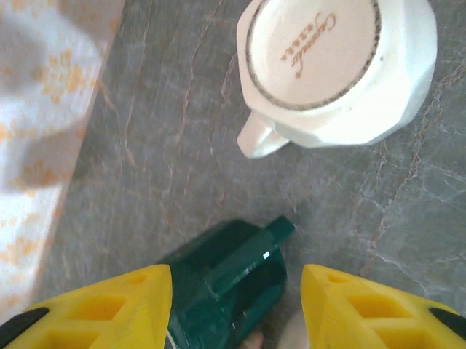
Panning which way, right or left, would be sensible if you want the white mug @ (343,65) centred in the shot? right
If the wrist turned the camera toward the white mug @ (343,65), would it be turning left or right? right
